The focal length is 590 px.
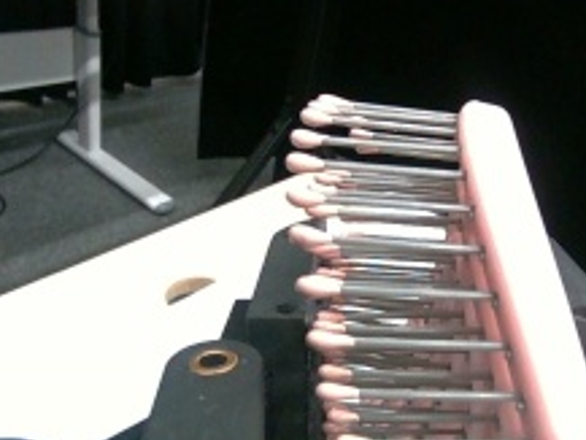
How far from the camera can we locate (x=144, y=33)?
216.5cm

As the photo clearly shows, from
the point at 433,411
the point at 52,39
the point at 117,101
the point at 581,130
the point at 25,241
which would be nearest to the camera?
the point at 433,411

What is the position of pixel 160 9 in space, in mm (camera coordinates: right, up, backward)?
(-466, 754, -2175)

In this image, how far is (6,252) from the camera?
1452mm

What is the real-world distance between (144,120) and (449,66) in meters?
1.146

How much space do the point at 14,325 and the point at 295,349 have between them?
0.379m

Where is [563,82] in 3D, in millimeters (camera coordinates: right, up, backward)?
(588, 300, -1223)

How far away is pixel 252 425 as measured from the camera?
0.208 feet

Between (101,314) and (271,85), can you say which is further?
(271,85)

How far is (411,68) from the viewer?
1458 mm

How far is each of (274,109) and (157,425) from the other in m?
1.615

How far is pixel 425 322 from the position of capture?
8.5 cm

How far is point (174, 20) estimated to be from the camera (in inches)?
88.68

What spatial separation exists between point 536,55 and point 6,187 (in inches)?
54.54

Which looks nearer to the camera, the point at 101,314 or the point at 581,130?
the point at 101,314

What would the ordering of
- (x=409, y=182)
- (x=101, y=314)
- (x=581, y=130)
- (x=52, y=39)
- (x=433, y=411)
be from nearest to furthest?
(x=433, y=411) → (x=409, y=182) → (x=101, y=314) → (x=581, y=130) → (x=52, y=39)

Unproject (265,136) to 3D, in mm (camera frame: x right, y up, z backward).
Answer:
(-70, 233, -1663)

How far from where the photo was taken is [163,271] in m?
0.480

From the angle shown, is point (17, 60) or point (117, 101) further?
point (117, 101)

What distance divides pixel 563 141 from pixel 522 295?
1.330m

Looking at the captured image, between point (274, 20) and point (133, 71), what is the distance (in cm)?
89.2

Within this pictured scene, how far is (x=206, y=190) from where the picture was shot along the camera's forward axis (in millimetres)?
1807

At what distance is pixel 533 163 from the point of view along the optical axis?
1.319 m
